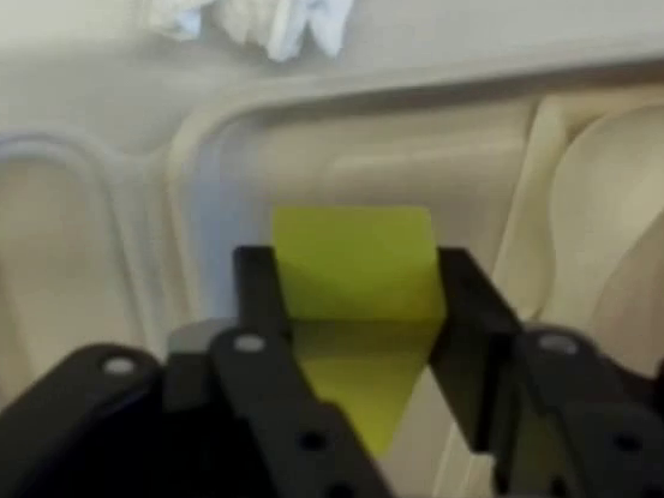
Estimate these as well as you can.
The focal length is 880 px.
- the block near [356, 265] distance from viewpoint: 164 mm
- deeper object, the spot at [450, 277] vs the spot at [628, 66]: The spot at [628, 66]
- depth at the spot at [418, 316]: 159 mm
- more remote of the spot at [211, 154] and the spot at [615, 385]: The spot at [211, 154]
- direct distance the block near [356, 265]–the spot at [211, 154]: 58 mm
- camera depth of the spot at [658, 60]: 212 mm
- direct distance the spot at [418, 316]–the spot at [615, 385]: 42 mm
- the spot at [602, 142] distance from viewpoint: 228 mm
